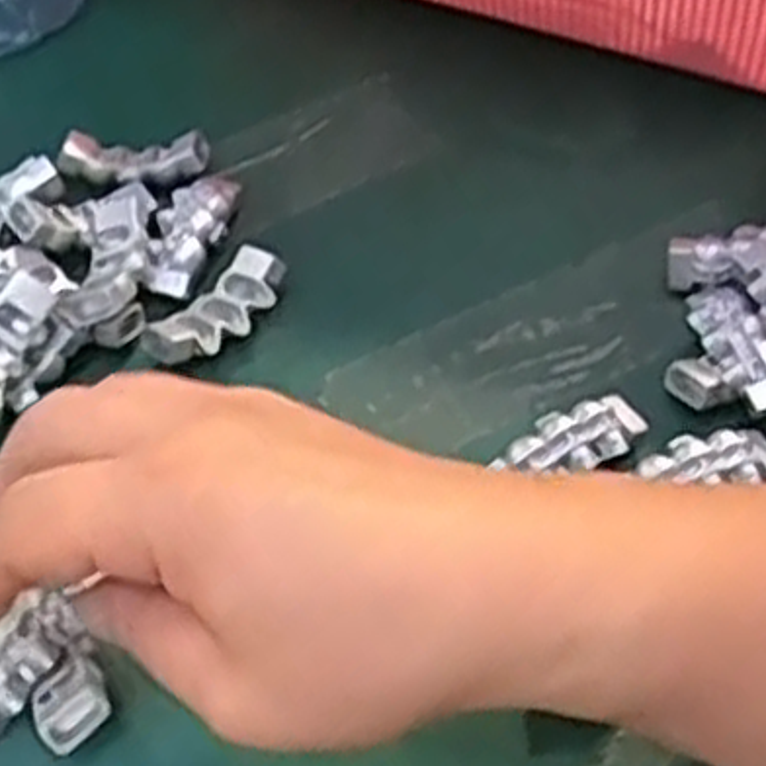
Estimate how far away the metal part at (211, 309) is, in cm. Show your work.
Edges: (157, 363), (281, 260)
True span: about 4.8 cm
Span in the image = sqrt((281 - 157)^2 + (363 - 260)^2) = 161 px
Focal length: about 1340 px
Depth = focal length * true span / span in the image = 1340 * 4.8 / 161 = 40.0 cm
